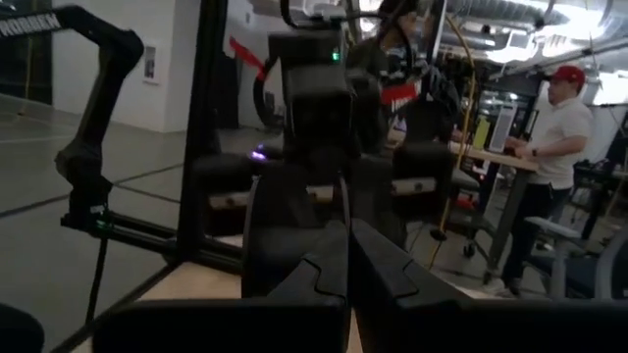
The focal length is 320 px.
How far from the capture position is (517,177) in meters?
2.319

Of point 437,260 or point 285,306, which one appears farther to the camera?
point 437,260

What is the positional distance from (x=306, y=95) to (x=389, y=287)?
0.564ft

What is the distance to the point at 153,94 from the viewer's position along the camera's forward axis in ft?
15.451

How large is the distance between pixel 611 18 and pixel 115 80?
5331mm

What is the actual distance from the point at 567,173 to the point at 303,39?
8.519ft

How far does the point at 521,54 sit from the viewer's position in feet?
14.311

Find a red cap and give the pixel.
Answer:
(564, 73)

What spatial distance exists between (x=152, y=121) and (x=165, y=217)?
2.877 metres

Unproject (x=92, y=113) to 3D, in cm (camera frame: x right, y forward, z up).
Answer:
(-42.7, 60.1, 12.3)

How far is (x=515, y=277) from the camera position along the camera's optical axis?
2227 mm

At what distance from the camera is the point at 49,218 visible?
2.091 m

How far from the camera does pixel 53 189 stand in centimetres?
247.0

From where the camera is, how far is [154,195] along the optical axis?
2.840 metres

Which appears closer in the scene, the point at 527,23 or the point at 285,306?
the point at 285,306

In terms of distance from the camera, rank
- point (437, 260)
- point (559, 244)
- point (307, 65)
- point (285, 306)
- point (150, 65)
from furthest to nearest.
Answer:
point (150, 65) > point (437, 260) > point (559, 244) > point (307, 65) > point (285, 306)

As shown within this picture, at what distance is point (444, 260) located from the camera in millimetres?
2721

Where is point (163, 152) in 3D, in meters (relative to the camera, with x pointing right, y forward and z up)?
(-2.019, 4.168, 0.331)
